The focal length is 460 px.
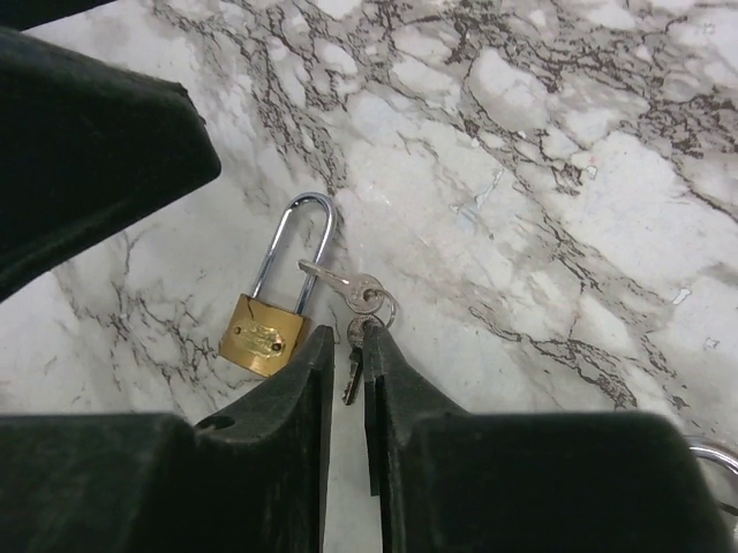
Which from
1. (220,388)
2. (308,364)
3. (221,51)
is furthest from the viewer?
(221,51)

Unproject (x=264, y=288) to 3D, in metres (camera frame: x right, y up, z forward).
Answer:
(-0.044, -0.004, 0.188)

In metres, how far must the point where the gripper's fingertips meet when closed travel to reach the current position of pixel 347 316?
0.028

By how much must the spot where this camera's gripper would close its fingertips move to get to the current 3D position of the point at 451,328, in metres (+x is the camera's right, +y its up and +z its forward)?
(0.036, 0.000, 0.017)

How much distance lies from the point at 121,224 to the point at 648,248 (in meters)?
0.159

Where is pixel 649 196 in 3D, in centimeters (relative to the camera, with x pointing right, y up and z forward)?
(9.8, 2.9, 15.7)

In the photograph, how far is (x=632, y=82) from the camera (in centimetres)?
16.5

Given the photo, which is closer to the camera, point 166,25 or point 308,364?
point 308,364

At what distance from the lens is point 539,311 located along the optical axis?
0.525 ft

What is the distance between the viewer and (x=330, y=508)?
16.5 centimetres

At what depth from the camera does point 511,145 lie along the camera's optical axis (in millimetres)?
172

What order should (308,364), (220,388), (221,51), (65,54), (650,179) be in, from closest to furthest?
(65,54)
(308,364)
(650,179)
(220,388)
(221,51)

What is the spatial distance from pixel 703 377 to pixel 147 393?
209 millimetres

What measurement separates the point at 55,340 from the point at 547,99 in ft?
0.781

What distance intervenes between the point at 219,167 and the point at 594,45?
16.6 centimetres

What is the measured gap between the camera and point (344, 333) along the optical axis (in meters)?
0.176

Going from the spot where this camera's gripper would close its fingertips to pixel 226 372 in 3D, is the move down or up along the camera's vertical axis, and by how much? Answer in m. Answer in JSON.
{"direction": "down", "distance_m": 0.020}

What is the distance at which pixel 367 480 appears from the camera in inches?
6.46

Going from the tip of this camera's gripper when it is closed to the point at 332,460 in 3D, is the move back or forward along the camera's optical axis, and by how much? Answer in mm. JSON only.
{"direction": "forward", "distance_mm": 19}

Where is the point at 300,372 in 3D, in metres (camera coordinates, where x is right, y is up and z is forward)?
(-0.016, -0.021, 0.101)

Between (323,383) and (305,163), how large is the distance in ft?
0.381

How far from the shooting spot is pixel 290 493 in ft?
0.196

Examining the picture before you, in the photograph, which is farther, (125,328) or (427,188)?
(125,328)

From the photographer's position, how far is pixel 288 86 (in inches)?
7.93

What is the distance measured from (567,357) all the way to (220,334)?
0.441 feet

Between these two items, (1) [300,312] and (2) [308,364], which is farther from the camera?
(1) [300,312]

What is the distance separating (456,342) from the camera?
16.5 centimetres
